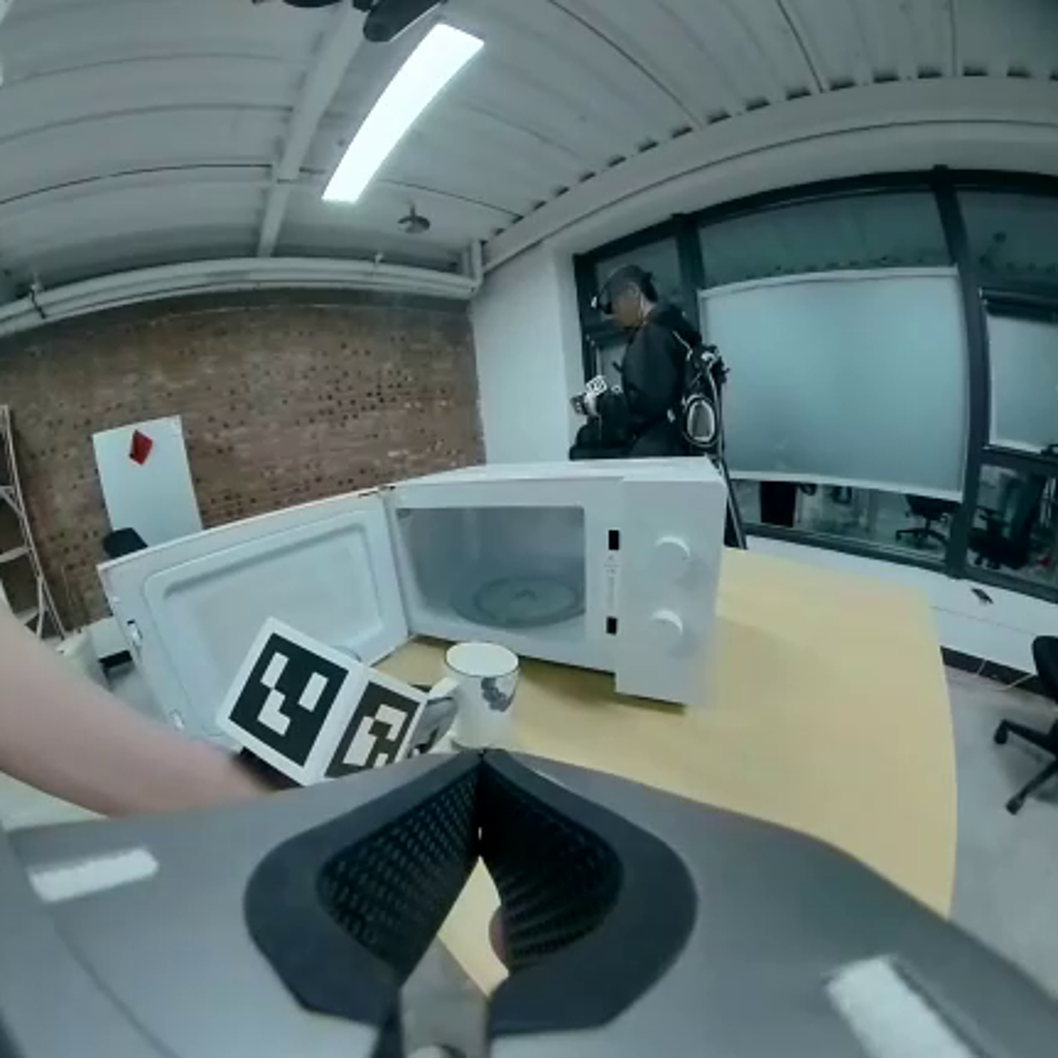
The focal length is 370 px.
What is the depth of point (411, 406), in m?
3.118
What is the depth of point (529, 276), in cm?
257.1
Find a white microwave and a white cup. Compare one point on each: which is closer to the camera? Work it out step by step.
White microwave: pixel (592, 563), depth ≈ 41.3 cm
White cup: pixel (482, 671), depth ≈ 34.0 cm
Depths: 34.0 < 41.3
Closer to the camera: white cup
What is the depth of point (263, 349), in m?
2.311
